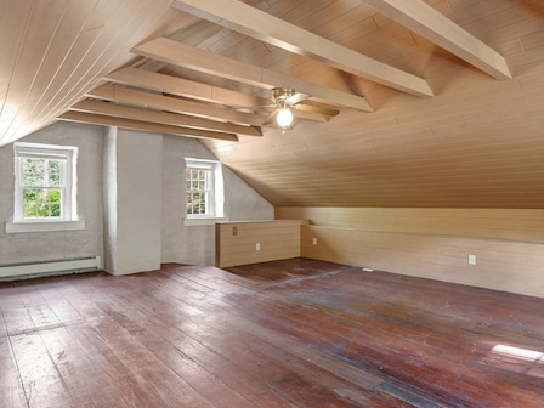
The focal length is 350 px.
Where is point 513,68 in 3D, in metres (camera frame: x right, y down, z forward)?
(1.82, -1.03, 2.86)

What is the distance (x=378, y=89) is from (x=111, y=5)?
10.1ft

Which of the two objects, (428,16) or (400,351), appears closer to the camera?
(428,16)

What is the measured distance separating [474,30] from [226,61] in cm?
179

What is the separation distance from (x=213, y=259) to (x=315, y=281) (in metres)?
2.26

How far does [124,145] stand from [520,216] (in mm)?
5181

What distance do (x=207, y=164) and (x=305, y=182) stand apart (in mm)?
1832

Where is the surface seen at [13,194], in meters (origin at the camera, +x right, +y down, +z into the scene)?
(-3.35, -0.12, 4.31)

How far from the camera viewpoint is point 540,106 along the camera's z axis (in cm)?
306

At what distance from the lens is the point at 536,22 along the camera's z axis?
2.51m

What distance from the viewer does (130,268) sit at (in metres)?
4.78

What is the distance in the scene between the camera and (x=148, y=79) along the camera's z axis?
9.60 ft

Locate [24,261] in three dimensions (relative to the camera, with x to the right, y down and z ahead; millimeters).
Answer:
(-3238, 755, 4352)

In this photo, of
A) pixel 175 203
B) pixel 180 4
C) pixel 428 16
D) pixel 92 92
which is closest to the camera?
pixel 180 4

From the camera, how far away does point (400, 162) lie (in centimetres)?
447

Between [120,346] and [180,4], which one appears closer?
[180,4]

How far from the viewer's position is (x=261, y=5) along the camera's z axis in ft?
9.73

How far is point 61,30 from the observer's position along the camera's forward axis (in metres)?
1.01

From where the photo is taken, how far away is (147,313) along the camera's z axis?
10.6 feet

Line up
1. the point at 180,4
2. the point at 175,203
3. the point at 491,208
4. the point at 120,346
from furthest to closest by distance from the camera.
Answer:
the point at 175,203 > the point at 491,208 > the point at 120,346 > the point at 180,4

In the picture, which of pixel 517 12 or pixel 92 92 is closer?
pixel 517 12

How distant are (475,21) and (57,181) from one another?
506cm

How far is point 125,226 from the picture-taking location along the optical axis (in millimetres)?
4682
